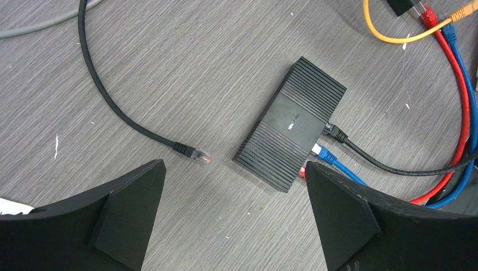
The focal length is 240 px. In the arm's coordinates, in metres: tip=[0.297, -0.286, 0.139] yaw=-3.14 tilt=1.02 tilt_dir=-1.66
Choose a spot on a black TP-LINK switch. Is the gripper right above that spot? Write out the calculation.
Black TP-LINK switch: pixel (283, 136)
Where the gripper would land: (219, 168)
Gap right in the image ≈ 0.066 m
Gap up in the image ≈ 0.033 m
Image right, in the arm's axes = (cos(yaw), sin(yaw)) = (cos(-3.14), sin(-3.14)) = (-1.000, -0.002)
Image up, in the arm's axes = (-sin(yaw), cos(yaw)) = (0.002, -1.000)
Move = gap right × image right + gap up × image up = 0.066 × (-1.000, -0.002) + 0.033 × (0.002, -1.000) = (-0.066, -0.033) m
Target = tip + move = (0.297, -0.286) + (-0.066, -0.033) = (0.231, -0.319) m
Length of the move = √((-0.066)² + (-0.033)²) = 0.074 m
Lined up (within 0.02 m)? 0.074 ≥ 0.02, so no
